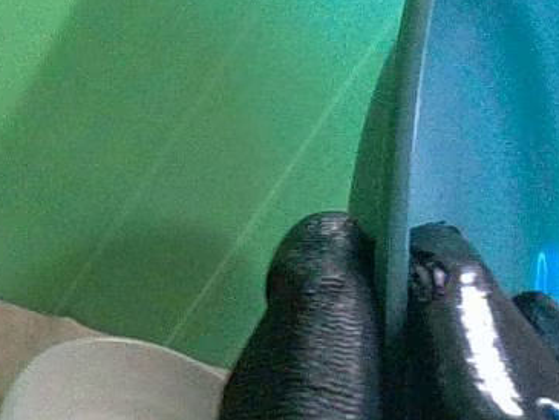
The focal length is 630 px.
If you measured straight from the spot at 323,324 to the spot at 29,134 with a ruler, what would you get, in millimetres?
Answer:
Somewhere around 355 millimetres.
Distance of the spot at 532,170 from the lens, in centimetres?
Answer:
About 21.5 centimetres.
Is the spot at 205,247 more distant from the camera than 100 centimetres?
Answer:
No
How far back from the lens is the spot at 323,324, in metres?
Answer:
Approximately 0.066 metres.
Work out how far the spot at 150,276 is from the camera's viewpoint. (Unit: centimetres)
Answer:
Around 45.2 centimetres.
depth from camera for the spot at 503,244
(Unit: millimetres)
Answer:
It's 203 millimetres away.
